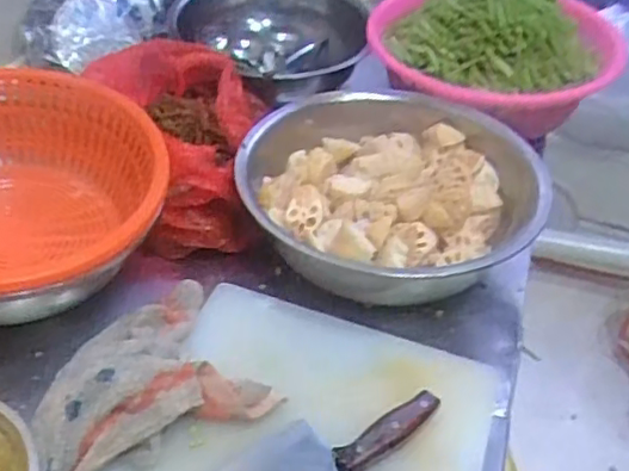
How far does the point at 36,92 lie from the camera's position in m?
0.91

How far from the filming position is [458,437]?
0.72 meters

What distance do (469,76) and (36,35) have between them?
66.4cm

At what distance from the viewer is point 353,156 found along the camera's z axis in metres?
0.95

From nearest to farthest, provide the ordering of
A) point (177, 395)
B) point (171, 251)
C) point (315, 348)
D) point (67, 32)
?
1. point (177, 395)
2. point (315, 348)
3. point (171, 251)
4. point (67, 32)

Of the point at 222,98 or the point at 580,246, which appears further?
the point at 580,246

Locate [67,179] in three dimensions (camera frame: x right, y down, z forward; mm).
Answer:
(-340, -77, 950)

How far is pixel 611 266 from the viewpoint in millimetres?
2000

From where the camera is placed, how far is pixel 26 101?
2.982 feet

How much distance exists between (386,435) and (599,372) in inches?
59.61

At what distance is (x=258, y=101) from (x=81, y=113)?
0.25m

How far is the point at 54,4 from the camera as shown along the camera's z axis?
3.528 feet

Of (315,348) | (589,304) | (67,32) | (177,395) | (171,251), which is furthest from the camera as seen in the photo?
(589,304)

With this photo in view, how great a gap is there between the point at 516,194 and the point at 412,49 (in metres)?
0.26

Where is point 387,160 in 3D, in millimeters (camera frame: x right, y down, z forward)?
(90, -96, 923)

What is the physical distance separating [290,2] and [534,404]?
1.14 m

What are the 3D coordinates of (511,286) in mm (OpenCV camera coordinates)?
(229, 60, 883)

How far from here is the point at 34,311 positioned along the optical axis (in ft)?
2.51

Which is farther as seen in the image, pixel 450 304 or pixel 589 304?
pixel 589 304

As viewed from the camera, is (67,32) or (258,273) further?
(67,32)

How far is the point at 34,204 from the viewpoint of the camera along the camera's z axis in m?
0.93

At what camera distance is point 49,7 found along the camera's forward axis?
1.08 metres

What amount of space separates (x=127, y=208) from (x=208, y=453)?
1.202ft
